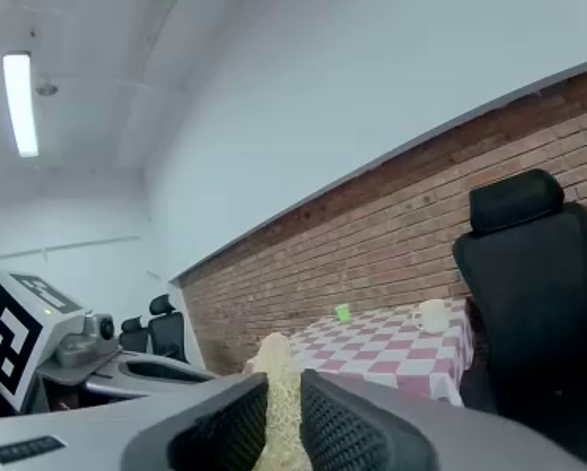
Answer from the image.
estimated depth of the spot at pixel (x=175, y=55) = 1931 millimetres
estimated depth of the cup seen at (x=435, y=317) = 677 millimetres
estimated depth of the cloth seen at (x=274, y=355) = 104 millimetres
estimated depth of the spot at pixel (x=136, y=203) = 3239 millimetres
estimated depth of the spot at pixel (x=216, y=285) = 2394 millimetres
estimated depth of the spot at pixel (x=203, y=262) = 2527 millimetres
